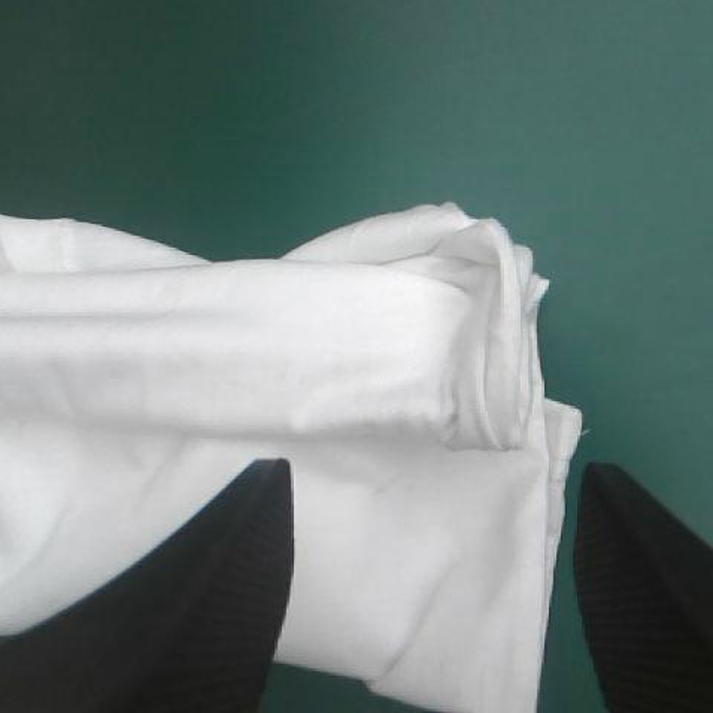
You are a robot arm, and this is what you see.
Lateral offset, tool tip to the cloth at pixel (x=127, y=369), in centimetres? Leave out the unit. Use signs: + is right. -9.2
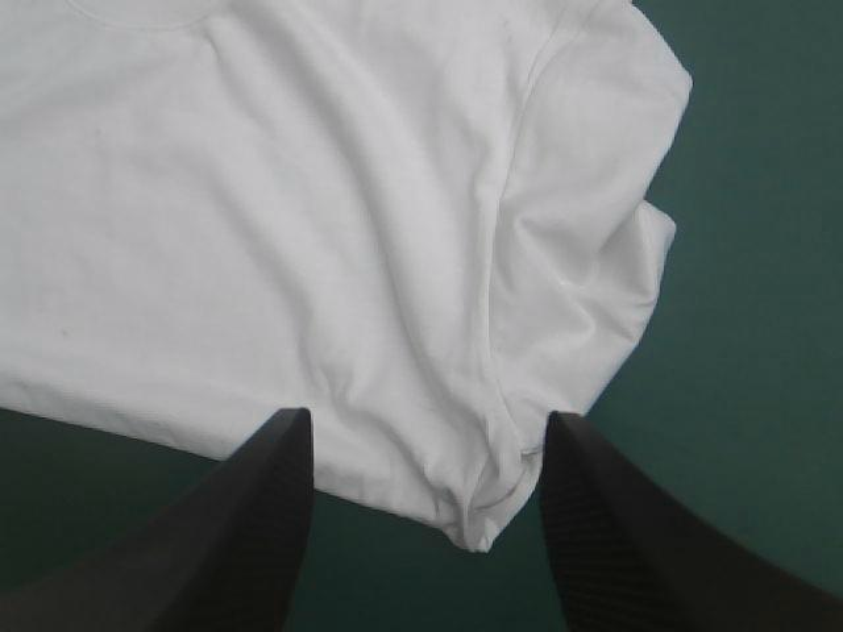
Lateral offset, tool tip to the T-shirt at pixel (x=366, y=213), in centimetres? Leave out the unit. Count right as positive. -2.9
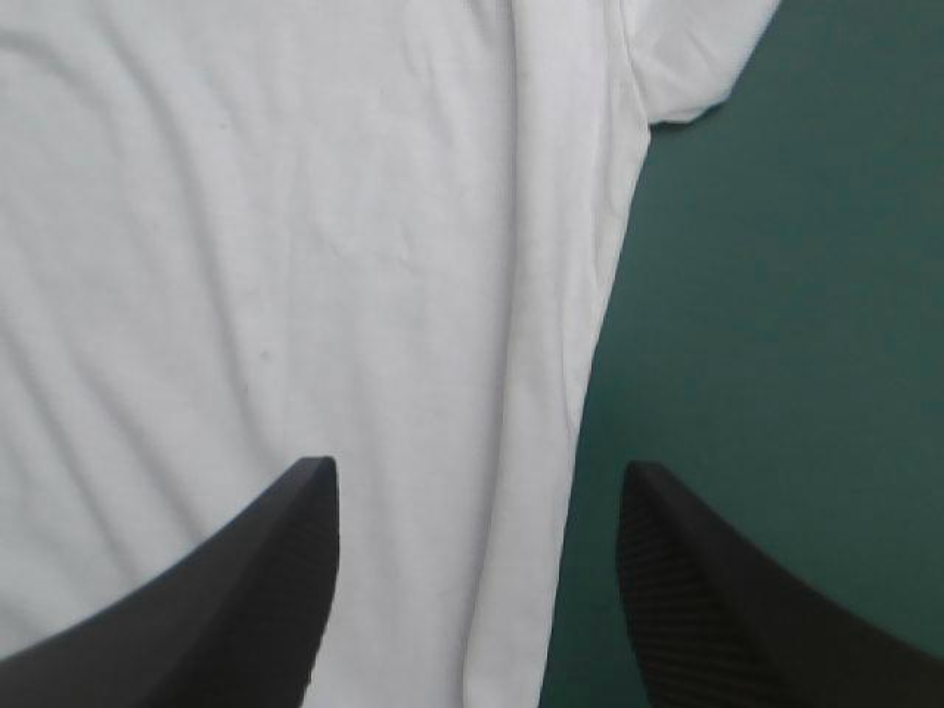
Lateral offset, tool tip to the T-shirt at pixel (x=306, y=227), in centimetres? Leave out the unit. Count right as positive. -6.9
